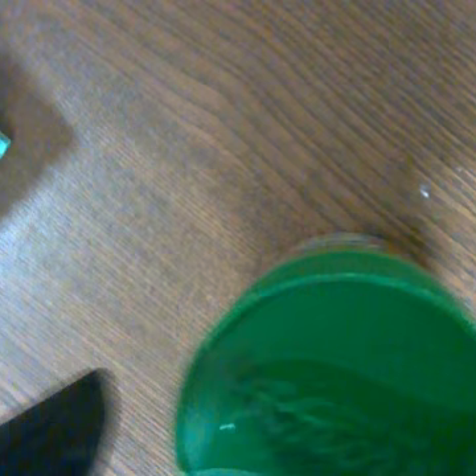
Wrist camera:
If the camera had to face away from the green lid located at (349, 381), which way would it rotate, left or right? Left.
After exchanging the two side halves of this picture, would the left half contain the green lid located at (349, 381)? Yes.
